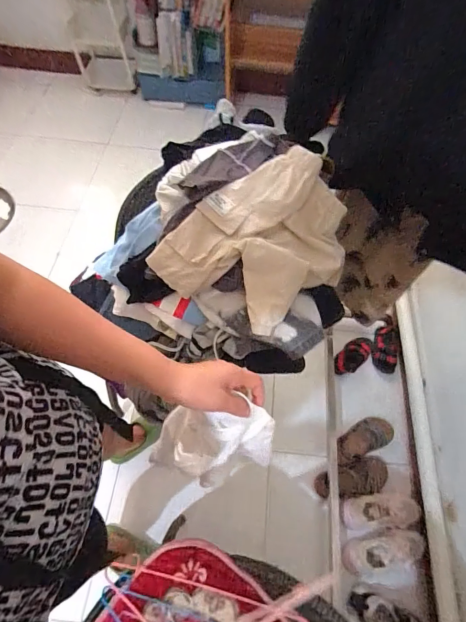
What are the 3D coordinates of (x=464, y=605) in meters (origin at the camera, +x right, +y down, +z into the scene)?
(0.579, 0.735, 0.868)

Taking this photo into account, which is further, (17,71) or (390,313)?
(17,71)

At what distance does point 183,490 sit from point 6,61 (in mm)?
2470

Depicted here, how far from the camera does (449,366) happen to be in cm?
111.2

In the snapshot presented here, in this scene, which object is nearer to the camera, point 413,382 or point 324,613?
point 324,613

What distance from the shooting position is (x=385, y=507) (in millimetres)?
1063

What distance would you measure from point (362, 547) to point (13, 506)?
3.432 feet

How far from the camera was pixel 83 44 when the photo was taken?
192.3 cm

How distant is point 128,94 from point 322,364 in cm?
184.9

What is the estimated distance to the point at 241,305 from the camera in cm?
67.0

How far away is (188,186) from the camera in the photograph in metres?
0.658

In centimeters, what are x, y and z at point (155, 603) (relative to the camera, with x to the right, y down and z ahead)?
(-14.4, 54.7, 67.7)

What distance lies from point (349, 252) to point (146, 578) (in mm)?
893

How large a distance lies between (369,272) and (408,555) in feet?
2.725

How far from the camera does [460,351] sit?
3.525 feet

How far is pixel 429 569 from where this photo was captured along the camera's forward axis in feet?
3.280

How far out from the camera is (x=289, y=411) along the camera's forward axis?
4.216 feet

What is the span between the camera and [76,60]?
1.988 metres

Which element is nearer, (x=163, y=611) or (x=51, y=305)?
(x=51, y=305)

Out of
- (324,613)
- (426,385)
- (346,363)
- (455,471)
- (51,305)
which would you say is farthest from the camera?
(346,363)

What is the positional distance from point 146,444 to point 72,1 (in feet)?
6.957

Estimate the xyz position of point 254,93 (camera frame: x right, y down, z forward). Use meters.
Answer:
(0.131, -1.256, 2.039)

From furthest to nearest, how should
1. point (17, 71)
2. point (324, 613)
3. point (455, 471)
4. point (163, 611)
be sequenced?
1. point (17, 71)
2. point (455, 471)
3. point (163, 611)
4. point (324, 613)
